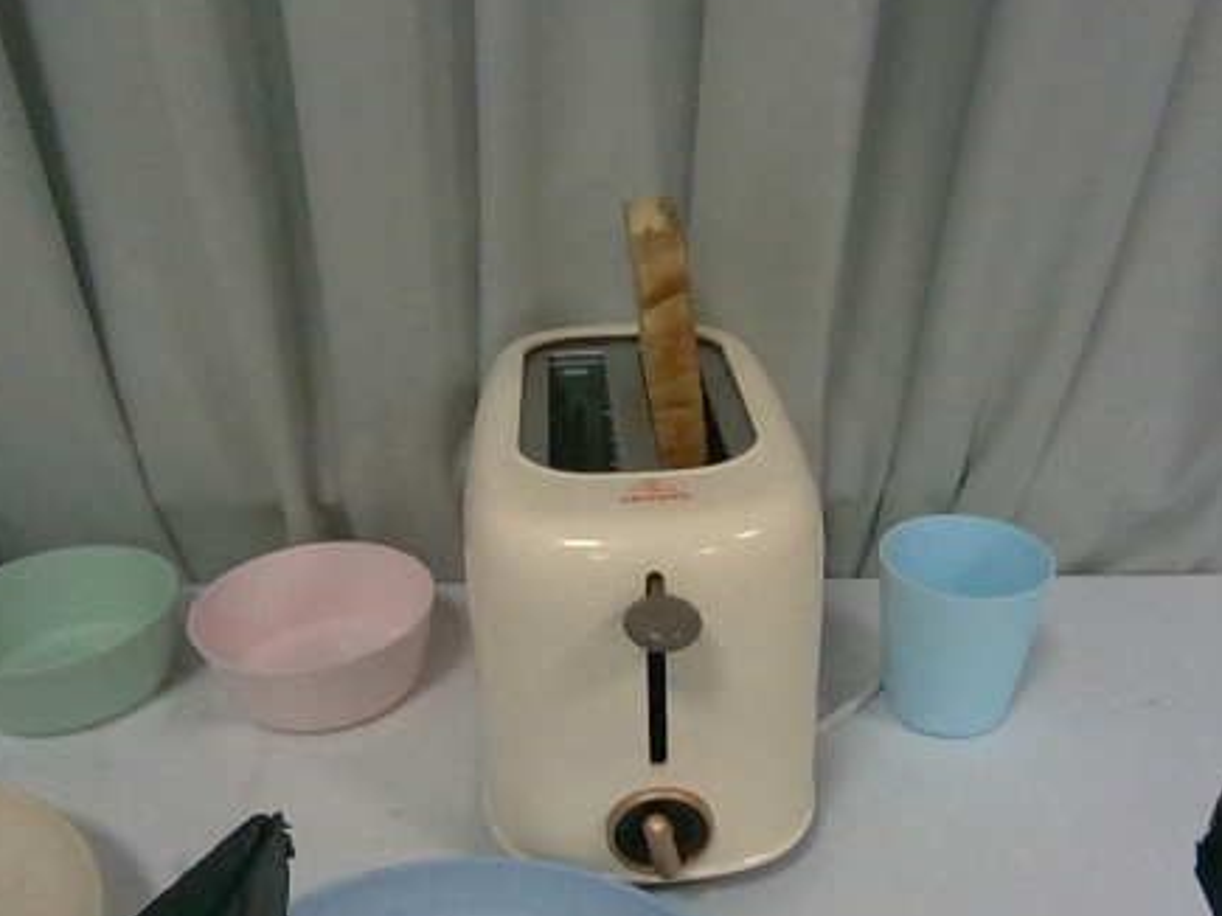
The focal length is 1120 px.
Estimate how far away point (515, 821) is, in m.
0.423
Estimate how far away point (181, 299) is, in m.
0.538
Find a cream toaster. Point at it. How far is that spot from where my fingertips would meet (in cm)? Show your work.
Where the fingertips would meet: at (699, 821), depth ≈ 10.0 cm
Cream toaster: at (644, 597), depth ≈ 35.5 cm
Ahead = object depth - fingertip depth = 35.5 - 10.0 = 25.5 cm
Right of the fingertips ≈ 0.3 cm
Down from the fingertips ≈ -1.4 cm
Distance = √(ahead² + right² + down²) = √(25.5² + 0.3² + (-1.4)²) = 25.5 cm
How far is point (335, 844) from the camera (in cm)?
46.5
